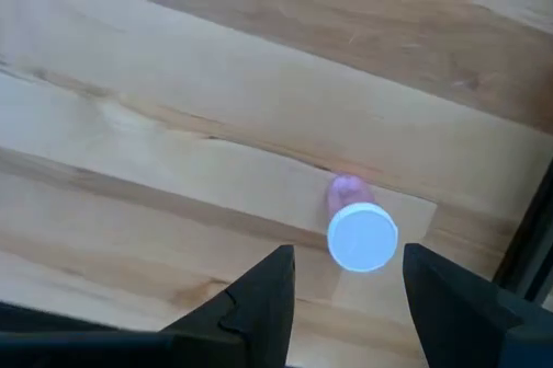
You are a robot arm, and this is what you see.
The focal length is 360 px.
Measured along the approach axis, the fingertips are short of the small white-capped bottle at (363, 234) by 1.9 centimetres.
